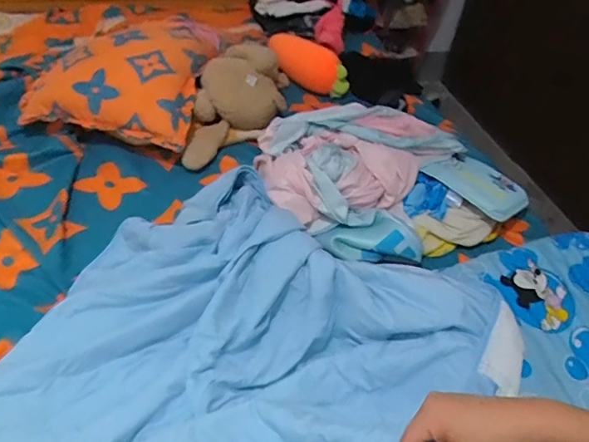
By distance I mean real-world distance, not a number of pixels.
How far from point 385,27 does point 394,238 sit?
1.375 metres

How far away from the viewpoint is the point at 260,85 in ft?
4.462

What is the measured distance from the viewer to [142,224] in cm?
108.6

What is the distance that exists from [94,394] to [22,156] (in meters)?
0.706

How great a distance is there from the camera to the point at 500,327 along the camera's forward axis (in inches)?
32.76

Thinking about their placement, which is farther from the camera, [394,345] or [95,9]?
[95,9]

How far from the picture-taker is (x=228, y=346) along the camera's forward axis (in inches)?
37.51

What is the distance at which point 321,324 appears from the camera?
94.8cm

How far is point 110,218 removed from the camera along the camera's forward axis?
1.196m

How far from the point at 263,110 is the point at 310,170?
1.027 ft

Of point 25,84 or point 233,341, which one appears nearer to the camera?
point 233,341

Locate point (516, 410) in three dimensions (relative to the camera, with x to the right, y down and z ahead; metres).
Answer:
(0.188, 0.161, 0.399)

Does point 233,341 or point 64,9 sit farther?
point 64,9

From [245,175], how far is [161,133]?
26.9 centimetres

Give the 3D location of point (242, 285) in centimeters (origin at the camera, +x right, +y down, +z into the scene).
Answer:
(-10.3, 12.9, 98.0)

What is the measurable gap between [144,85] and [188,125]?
0.140m

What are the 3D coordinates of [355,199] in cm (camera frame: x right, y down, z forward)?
(14.8, -5.1, 117.3)

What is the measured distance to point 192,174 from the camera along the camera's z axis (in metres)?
1.325

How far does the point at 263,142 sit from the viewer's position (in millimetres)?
1284

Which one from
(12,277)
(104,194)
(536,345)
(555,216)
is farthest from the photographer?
(555,216)

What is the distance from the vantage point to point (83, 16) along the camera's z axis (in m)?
1.869

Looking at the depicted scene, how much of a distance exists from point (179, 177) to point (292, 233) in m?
0.450

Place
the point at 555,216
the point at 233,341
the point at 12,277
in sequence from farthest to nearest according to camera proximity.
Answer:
the point at 555,216, the point at 12,277, the point at 233,341
